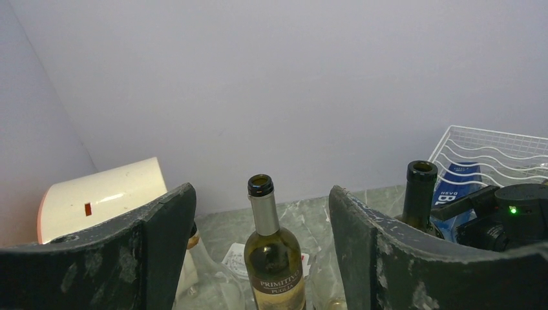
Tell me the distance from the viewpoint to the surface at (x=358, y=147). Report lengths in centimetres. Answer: 68.6 centimetres.
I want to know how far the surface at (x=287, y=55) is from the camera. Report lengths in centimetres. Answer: 58.3 centimetres.
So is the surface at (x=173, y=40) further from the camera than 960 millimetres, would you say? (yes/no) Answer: No.
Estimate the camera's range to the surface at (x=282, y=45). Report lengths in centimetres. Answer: 57.4 centimetres.
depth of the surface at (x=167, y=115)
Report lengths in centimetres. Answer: 62.3 centimetres.
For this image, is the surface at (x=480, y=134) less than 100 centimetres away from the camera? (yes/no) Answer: Yes.
